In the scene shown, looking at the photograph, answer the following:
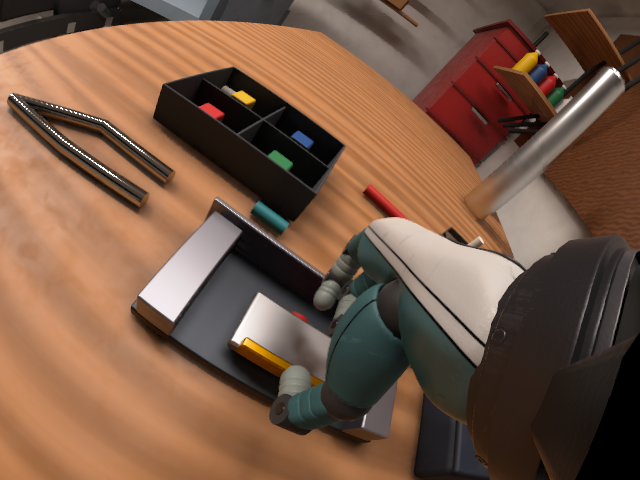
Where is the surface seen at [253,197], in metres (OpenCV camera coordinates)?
(-0.074, -0.047, 0.315)

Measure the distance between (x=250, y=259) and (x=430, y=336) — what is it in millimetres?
203

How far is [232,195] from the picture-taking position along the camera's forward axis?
298mm

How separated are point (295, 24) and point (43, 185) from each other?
469.4 cm

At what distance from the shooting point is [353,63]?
4.286ft

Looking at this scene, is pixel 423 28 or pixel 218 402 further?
pixel 423 28

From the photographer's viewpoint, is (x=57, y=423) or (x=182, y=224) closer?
(x=57, y=423)

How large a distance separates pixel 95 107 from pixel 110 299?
24.2 centimetres

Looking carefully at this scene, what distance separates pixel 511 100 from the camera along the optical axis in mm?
1981

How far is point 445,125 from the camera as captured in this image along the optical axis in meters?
2.318

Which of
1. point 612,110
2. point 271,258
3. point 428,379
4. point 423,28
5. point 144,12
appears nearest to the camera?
point 428,379

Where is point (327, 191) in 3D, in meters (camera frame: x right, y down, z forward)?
(0.011, -0.069, 0.409)

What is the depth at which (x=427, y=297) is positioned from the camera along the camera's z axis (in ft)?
0.229

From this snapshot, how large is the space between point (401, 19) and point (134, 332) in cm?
455.2

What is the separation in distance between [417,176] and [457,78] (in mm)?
2094

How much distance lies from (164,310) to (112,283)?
0.063 metres

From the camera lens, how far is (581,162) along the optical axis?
46.10 inches

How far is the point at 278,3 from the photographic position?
2.035 meters

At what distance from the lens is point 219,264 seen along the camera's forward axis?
207mm

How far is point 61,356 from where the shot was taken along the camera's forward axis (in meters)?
0.123

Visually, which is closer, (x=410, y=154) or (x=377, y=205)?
(x=377, y=205)

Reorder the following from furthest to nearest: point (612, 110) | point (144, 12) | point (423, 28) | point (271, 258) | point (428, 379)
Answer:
point (423, 28), point (144, 12), point (612, 110), point (271, 258), point (428, 379)

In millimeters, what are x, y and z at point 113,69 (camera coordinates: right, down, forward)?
(-301, -248, 293)
